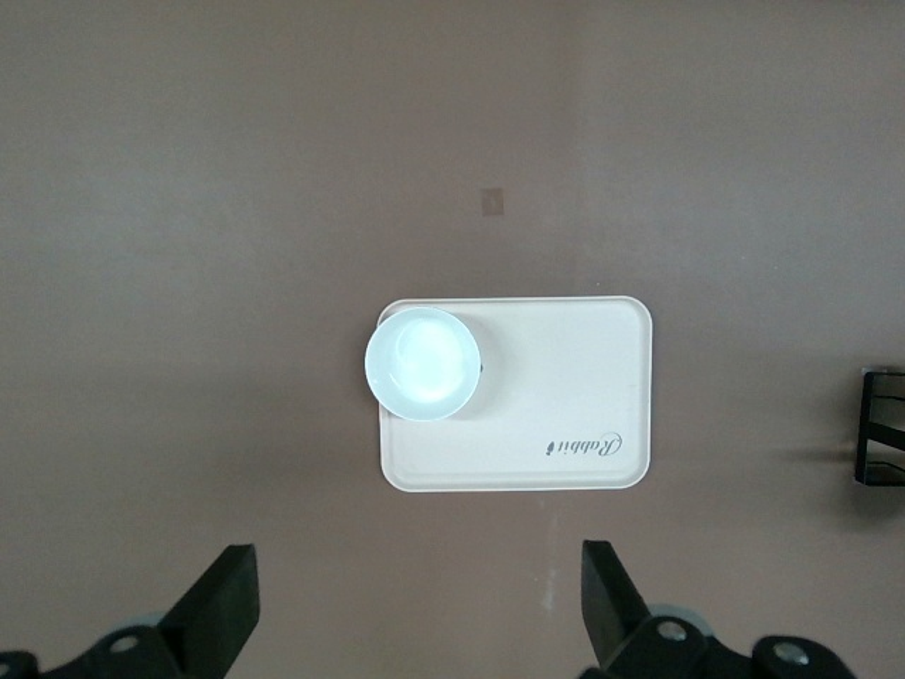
Question: Determine, in the wrist camera frame, whether the TCP must shift up or down to point straight at the white bowl near (x=422, y=357).
A) up
B) down
Answer: A

Question: Does aligning the hand with the white bowl near (x=422, y=357) involve moving right?
A) No
B) Yes
Answer: A

Question: From the tips of the fingers, how far forward along the approach axis is the white bowl near (x=422, y=357)?
A) 43.7 cm
B) 170.7 cm
C) 86.4 cm
Answer: A

